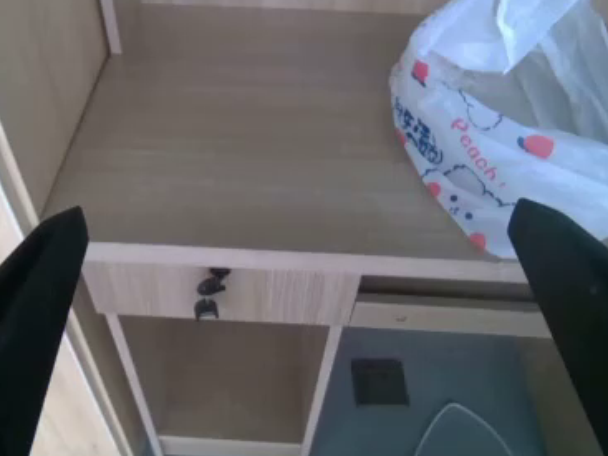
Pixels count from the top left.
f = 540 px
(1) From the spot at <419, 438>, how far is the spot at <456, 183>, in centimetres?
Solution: 71.4 centimetres.
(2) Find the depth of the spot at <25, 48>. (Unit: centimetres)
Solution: 43.9 centimetres.
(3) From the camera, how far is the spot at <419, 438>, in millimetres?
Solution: 1073 millimetres.
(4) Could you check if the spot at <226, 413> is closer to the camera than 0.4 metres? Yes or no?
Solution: No.
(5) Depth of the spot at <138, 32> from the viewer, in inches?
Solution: 27.6 inches.
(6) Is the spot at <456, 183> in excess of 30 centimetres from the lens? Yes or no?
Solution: Yes.
